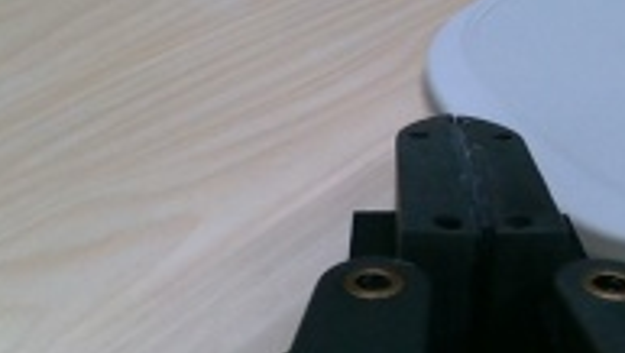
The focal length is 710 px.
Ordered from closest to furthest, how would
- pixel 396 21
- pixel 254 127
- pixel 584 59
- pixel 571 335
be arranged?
pixel 571 335 → pixel 584 59 → pixel 254 127 → pixel 396 21

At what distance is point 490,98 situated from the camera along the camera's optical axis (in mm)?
136

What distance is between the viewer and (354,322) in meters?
0.07

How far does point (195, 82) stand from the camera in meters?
0.30

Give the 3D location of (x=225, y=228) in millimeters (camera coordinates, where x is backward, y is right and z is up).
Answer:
(-255, -30, -18)

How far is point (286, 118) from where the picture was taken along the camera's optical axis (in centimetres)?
28.9

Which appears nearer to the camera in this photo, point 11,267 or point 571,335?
point 571,335

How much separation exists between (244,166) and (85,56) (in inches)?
3.49

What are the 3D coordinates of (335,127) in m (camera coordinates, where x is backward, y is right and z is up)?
(-0.287, 0.010, 0.020)

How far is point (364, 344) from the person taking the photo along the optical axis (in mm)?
67

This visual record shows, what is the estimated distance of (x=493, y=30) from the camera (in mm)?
149

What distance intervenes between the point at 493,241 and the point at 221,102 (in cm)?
22.3

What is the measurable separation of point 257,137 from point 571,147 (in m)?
0.17

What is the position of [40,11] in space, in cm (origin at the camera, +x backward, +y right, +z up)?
(-32.3, -11.6, 7.2)

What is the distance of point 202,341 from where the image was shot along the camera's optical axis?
0.749 ft

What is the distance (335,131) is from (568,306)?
0.22m

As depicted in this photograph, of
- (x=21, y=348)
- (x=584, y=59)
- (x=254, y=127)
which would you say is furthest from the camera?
(x=254, y=127)

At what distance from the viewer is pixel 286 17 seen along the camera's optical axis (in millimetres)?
328

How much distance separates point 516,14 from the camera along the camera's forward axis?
15.2 cm

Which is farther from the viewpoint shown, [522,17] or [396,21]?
[396,21]

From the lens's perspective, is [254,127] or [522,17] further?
[254,127]

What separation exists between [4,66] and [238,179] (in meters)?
0.11

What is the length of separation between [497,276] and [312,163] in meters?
0.20
